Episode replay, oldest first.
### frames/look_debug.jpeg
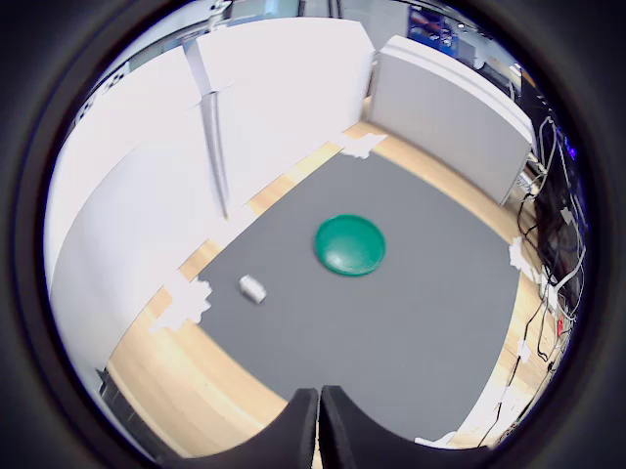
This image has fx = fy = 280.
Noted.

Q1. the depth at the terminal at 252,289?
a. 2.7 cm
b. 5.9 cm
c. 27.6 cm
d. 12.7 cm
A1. c

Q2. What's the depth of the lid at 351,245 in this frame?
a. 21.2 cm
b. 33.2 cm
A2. b

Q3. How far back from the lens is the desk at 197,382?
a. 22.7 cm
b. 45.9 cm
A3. a

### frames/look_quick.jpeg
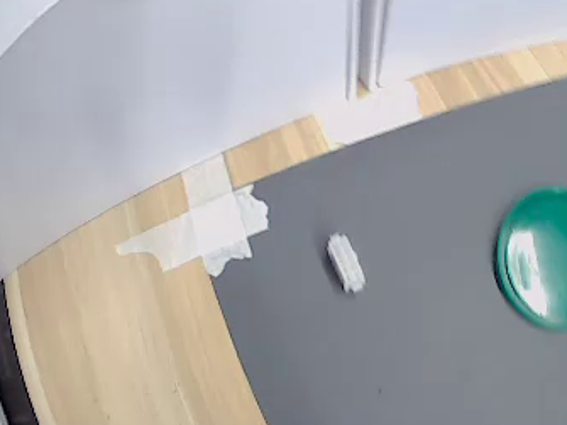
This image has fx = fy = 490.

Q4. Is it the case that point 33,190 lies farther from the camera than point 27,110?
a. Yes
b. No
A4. a

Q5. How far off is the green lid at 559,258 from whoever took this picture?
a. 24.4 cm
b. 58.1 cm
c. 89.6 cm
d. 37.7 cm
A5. a

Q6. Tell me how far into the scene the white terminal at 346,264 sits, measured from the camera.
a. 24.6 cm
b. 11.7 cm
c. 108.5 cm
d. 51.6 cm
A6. a

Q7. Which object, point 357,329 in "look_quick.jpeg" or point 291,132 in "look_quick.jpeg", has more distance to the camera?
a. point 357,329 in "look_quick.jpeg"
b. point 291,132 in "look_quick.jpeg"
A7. b

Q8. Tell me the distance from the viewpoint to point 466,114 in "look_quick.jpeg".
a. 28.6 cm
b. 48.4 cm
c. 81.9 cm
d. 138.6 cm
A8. a

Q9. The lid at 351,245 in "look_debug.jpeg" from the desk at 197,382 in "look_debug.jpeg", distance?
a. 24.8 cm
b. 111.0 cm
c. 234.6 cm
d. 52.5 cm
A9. a

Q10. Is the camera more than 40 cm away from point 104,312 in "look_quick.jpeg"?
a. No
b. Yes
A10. a

